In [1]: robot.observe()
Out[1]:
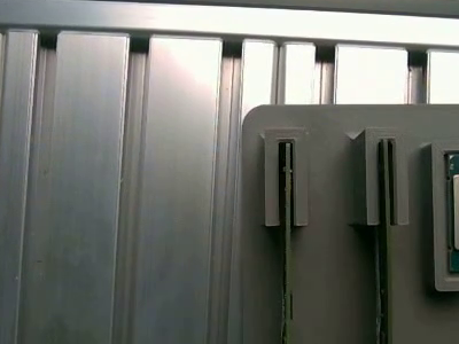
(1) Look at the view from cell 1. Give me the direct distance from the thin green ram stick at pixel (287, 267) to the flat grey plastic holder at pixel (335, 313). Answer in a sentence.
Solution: The Euclidean distance from the thin green ram stick at pixel (287, 267) to the flat grey plastic holder at pixel (335, 313) measures 3.4 cm.
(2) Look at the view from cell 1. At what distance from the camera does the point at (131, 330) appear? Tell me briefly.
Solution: The depth at the point at (131, 330) is 18.6 cm.
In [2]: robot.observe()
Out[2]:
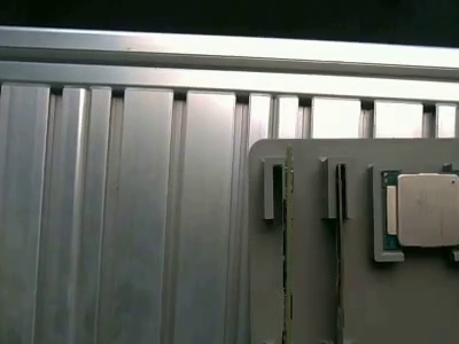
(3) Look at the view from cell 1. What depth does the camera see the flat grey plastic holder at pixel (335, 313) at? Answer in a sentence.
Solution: The flat grey plastic holder at pixel (335, 313) has a depth from the camera of 17.6 cm.
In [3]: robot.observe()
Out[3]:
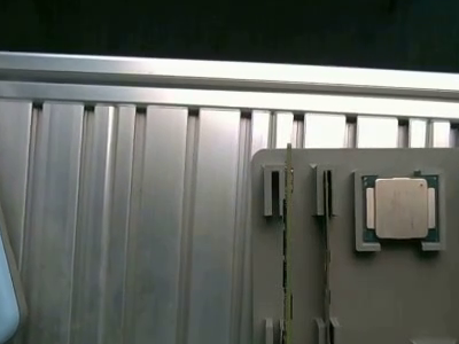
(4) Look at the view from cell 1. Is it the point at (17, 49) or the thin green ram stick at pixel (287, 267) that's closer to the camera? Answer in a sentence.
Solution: Of the point at (17, 49) and the thin green ram stick at pixel (287, 267), the shallower in depth is the thin green ram stick at pixel (287, 267).
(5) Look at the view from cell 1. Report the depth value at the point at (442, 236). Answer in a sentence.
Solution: Relative to the camera, the point at (442, 236) sits at a depth of 16.7 cm.
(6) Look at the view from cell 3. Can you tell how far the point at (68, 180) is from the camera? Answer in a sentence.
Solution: From where the picture was taken, the point at (68, 180) is about 34.9 cm away.
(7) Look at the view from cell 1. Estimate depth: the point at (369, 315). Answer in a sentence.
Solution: The camera is separated from the point at (369, 315) by 17.5 cm.
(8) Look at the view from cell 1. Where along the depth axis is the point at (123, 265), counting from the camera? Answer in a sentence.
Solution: The point at (123, 265) lies at roughly 19.0 cm from the camera.
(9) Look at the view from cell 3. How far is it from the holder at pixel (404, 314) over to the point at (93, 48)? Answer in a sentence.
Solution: As the crow flies, the holder at pixel (404, 314) to the point at (93, 48) is 114.3 cm.
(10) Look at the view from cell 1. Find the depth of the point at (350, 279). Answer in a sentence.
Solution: The camera is separated from the point at (350, 279) by 17.7 cm.
